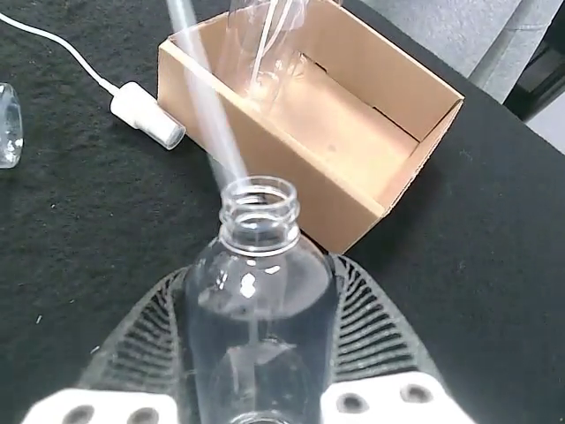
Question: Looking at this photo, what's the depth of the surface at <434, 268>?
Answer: 25.5 cm

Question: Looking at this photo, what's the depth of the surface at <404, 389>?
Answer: 7.8 cm

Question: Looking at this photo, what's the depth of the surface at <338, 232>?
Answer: 22.1 cm

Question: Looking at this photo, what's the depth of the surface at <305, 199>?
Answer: 22.0 cm

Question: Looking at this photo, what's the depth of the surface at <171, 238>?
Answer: 21.4 cm

